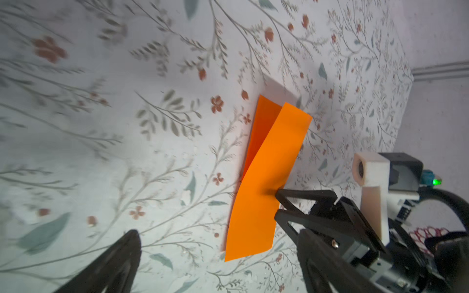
How far to the side of the end effector does the orange paper near (251, 228) lie?
Options: 4.7 centimetres to the left | 4.7 centimetres to the right
Answer:
4.7 centimetres to the right
If the end effector travels 5 centimetres straight along where it's pointed, does it stop short of the orange paper near (251, 228)?
Options: Yes | No
Answer:
Yes
